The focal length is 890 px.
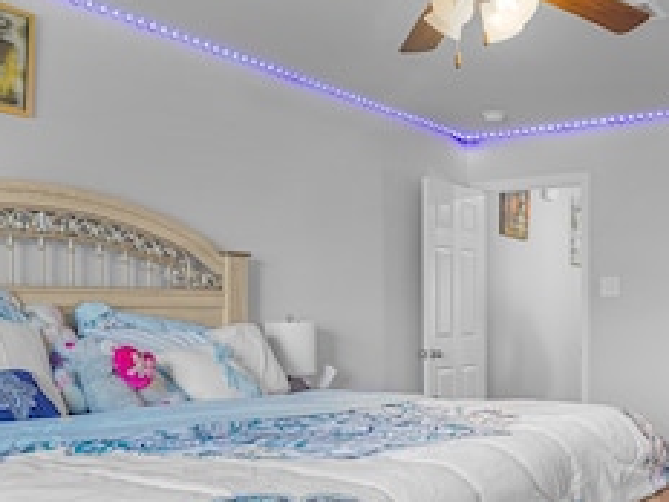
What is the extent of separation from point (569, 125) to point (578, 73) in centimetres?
119

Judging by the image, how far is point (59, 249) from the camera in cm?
357

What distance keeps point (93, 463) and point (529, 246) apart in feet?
19.7

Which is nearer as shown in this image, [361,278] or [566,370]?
[361,278]

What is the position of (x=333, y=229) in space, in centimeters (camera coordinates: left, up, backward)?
(-1, 11, -488)

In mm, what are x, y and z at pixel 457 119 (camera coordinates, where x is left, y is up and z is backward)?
(-785, 806, -5575)

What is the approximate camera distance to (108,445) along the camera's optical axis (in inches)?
85.8

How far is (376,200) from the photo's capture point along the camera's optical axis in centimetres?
518

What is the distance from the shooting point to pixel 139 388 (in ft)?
10.1

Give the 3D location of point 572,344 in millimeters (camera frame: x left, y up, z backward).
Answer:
(-2035, -801, -7350)

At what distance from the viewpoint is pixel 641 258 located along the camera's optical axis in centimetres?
542

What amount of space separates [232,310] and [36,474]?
2.32 meters

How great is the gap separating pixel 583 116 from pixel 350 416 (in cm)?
340

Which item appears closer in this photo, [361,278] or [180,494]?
[180,494]

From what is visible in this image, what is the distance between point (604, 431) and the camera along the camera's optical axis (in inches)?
94.8

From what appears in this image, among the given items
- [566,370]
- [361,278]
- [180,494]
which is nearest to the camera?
[180,494]

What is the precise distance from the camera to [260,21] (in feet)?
12.7

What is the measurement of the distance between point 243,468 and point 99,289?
196cm

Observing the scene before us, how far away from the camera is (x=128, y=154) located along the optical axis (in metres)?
3.88

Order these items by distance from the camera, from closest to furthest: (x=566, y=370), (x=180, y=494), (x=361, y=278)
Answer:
(x=180, y=494)
(x=361, y=278)
(x=566, y=370)

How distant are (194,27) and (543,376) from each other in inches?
180

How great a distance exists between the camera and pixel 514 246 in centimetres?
751
